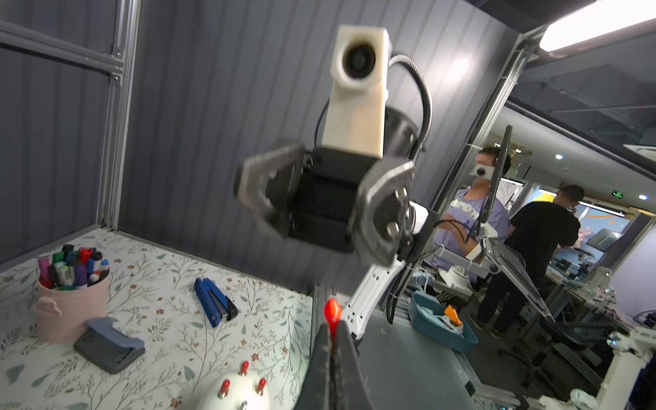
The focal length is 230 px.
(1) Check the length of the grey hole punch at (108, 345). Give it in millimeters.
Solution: ~114 mm
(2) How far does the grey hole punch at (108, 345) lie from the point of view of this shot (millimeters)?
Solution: ~439 mm
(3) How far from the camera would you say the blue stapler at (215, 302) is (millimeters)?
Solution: ~606 mm
